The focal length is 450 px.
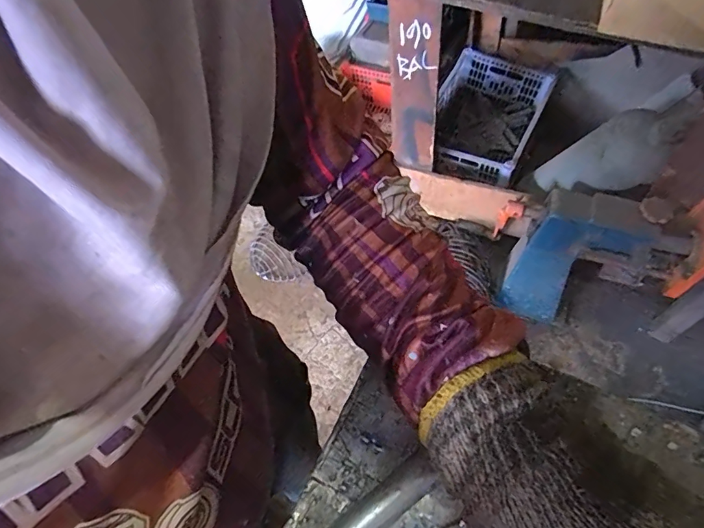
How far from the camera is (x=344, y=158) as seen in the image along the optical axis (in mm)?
274

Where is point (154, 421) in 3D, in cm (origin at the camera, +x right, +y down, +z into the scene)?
(-10.0, 8.1, 23.5)

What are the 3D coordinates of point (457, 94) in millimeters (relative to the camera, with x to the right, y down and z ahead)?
(374, -596, 1545)

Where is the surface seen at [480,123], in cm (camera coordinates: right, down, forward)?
(44.0, -47.7, 148.9)

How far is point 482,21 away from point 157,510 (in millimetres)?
1814

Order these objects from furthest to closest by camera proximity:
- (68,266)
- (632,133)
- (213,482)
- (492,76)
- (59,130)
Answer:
(492,76), (632,133), (213,482), (68,266), (59,130)

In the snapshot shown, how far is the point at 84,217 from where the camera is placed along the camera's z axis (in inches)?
5.87

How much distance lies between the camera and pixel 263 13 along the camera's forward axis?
207 millimetres

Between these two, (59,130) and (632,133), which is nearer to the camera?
(59,130)

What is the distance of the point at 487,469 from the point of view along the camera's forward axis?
7.64 inches

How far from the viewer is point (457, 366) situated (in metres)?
0.219

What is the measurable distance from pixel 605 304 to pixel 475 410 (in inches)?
56.75

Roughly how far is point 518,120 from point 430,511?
1454 mm

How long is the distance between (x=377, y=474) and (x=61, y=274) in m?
0.235

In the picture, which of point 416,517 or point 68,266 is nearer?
point 68,266

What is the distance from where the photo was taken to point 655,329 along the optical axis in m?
1.252

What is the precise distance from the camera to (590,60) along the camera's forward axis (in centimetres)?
145.3

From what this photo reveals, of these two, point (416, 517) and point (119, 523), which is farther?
point (416, 517)

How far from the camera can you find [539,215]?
102.7 centimetres

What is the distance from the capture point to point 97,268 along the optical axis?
0.173 m

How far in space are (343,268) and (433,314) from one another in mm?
68

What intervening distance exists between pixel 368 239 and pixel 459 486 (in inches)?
5.57

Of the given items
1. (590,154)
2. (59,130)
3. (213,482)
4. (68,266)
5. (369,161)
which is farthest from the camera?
(590,154)
